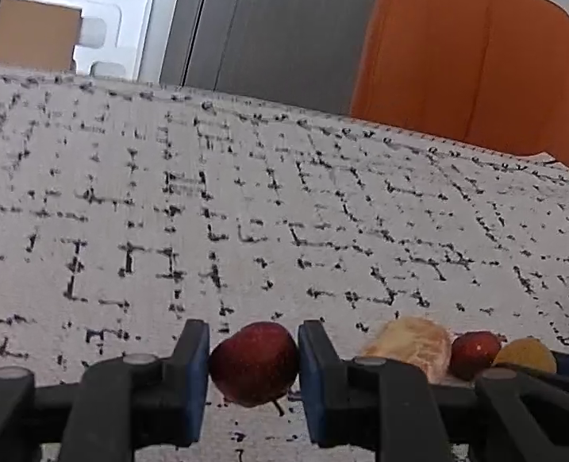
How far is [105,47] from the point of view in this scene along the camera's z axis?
61.25 inches

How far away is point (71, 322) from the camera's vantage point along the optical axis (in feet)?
0.737

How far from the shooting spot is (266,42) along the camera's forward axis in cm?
165.2

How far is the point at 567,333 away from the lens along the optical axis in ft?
1.051

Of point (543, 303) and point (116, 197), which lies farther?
point (543, 303)

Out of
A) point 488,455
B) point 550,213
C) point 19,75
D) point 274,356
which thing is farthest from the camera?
point 550,213

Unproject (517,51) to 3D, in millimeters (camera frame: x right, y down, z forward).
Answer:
(353, -264, 811)

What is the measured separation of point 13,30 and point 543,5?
1318 millimetres

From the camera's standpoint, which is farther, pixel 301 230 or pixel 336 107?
pixel 336 107

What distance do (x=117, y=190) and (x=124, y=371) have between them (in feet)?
0.760

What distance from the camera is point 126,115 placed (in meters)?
0.392

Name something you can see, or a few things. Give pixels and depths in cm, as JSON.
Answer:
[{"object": "dark red fruit", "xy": [253, 353], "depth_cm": 13.1}, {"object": "patterned tablecloth", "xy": [183, 205], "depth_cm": 32.1}]

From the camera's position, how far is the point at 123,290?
0.818 ft

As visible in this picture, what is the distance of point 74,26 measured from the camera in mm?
1471

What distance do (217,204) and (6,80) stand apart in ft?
0.660

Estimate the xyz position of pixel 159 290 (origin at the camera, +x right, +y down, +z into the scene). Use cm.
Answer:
(-5.5, 2.6, 25.7)

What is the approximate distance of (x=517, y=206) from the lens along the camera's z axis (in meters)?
0.442

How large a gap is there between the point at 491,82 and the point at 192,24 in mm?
1020
